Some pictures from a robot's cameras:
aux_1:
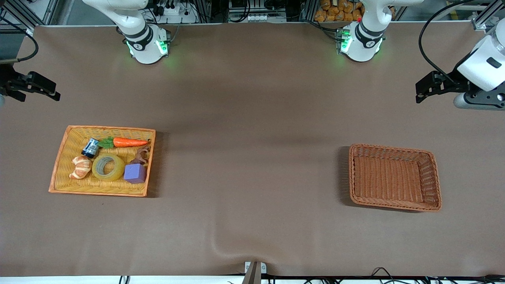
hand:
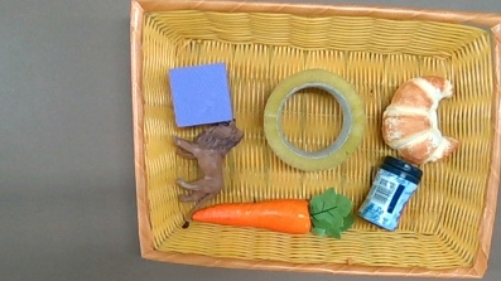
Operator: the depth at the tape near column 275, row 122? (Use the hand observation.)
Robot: 21.2 inches.
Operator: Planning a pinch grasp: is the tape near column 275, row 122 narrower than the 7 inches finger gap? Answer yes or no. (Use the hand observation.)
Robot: Yes.
